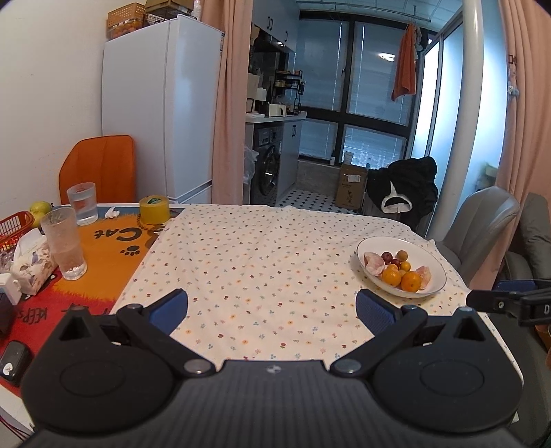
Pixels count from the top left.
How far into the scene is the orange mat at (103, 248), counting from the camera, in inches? 19.1 inches
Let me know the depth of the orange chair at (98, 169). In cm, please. 99.2 centimeters
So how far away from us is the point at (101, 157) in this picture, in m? 0.991 meters
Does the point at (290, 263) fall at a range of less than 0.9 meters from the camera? yes
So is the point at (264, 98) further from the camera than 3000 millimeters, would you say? no
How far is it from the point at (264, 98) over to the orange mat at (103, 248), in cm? 215.5 centimeters
